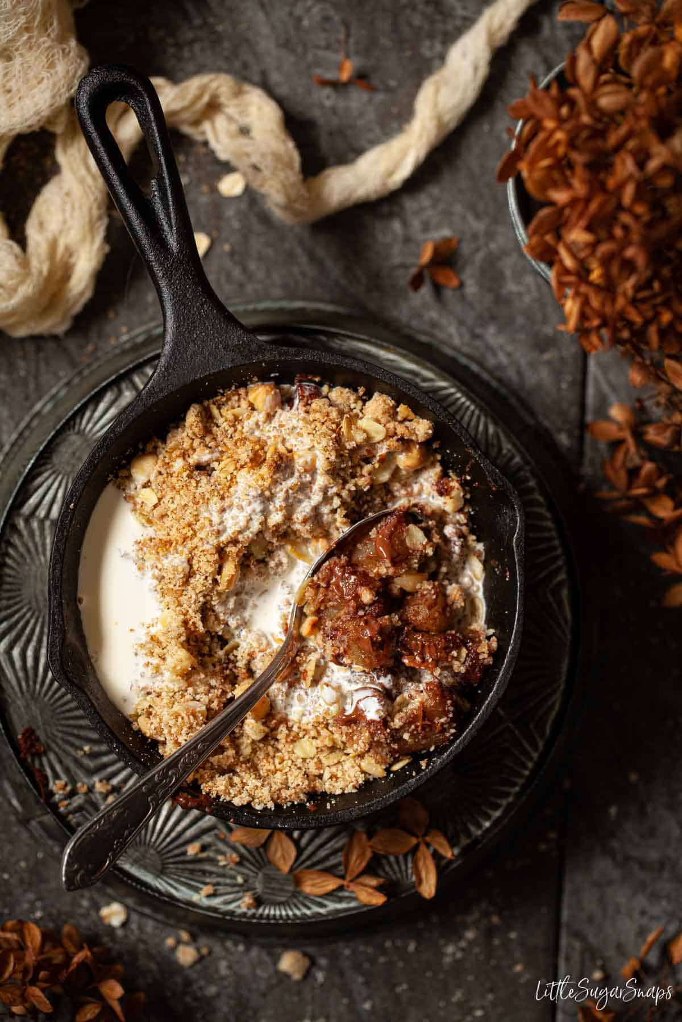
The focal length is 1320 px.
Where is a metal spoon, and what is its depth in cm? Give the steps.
Pixel: (181, 762)
Edges: (67, 888), (390, 508)
Size in the image = √((390 − 67)² + (888 − 508)²) = 499 px
Physical size ≈ 16.2 cm
Distance = focal length × physical size ÷ size in the image = 1320 × 16.2 ÷ 499 = 42.9 cm
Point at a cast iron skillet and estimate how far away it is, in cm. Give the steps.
Pixel: (207, 373)
Edges: (89, 76), (386, 802)
Size in the image = √((386 − 89)² + (802 − 76)²) = 784 px
Physical size ≈ 26.4 cm
Distance = focal length × physical size ÷ size in the image = 1320 × 26.4 ÷ 784 = 44.4 cm
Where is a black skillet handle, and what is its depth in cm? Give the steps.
Pixel: (162, 227)
Edges: (100, 67), (217, 368)
Size in the image = √((217 − 100)² + (368 − 67)²) = 323 px
Physical size ≈ 10.8 cm
Distance = focal length × physical size ÷ size in the image = 1320 × 10.8 ÷ 323 = 44.1 cm
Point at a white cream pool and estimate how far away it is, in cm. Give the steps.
Pixel: (115, 597)
Edges: (108, 485), (123, 711)
Size in the image = √((123 − 108)² + (711 − 485)²) = 226 px
Physical size ≈ 7.9 cm
Distance = focal length × physical size ÷ size in the image = 1320 × 7.9 ÷ 226 = 46.1 cm
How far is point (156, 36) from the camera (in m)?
0.53
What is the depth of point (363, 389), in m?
0.47
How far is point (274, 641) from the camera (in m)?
0.46
